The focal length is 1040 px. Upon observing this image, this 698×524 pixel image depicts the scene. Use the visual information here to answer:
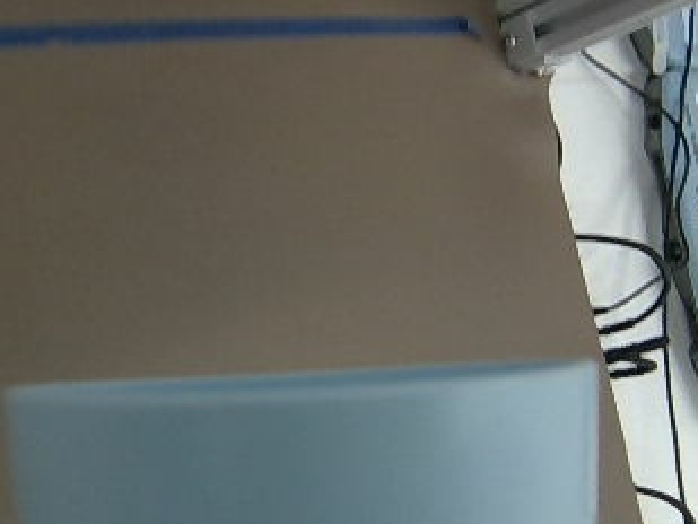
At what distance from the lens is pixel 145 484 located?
11.5 centimetres

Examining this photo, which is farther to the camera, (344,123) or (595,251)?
(595,251)

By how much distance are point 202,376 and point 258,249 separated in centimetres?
7.0

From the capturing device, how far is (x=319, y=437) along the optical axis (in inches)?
4.41

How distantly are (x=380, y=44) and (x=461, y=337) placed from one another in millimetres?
165

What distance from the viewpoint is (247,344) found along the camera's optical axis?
481mm

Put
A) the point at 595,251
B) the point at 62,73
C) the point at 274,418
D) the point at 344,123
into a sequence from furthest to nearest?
the point at 595,251
the point at 344,123
the point at 62,73
the point at 274,418

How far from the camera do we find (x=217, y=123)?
0.493m

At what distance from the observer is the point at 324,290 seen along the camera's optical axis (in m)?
0.517

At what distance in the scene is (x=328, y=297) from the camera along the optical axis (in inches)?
20.39

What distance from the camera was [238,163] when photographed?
0.497m

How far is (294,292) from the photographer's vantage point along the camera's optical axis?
19.85 inches

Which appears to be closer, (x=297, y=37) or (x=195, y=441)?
(x=195, y=441)

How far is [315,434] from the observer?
11.2 cm

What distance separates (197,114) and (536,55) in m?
0.227

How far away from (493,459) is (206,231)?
365 mm

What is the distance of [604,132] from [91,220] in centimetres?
53.4

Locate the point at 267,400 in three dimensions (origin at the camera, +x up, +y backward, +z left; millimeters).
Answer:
(-15, -111, 9)

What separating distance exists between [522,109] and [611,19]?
0.252ft

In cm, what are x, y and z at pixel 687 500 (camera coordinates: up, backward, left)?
(-18.5, -84.7, -26.0)

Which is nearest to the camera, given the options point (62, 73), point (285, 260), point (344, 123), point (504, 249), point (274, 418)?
point (274, 418)

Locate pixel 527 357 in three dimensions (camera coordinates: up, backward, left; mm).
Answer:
(-54, -602, -99)

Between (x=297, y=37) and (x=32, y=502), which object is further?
(x=297, y=37)
